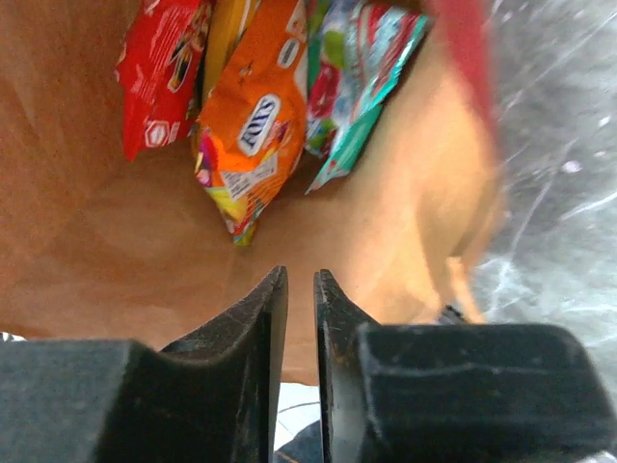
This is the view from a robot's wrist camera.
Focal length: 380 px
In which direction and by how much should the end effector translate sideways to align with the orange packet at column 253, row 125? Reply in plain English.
Taken left-right from the claw, the orange packet at column 253, row 125 is located 3 cm to the left.

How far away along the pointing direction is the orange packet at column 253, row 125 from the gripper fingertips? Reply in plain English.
In the pointing direction, the distance still to close between the jaws and the orange packet at column 253, row 125 is 10 cm.

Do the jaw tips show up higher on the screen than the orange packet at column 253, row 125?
No.

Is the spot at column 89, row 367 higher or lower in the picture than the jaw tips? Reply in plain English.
In the picture, the spot at column 89, row 367 appears lower than the jaw tips.

